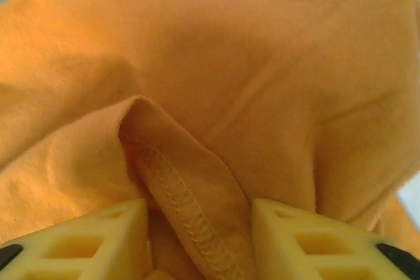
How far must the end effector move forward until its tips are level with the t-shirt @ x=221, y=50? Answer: 3 cm
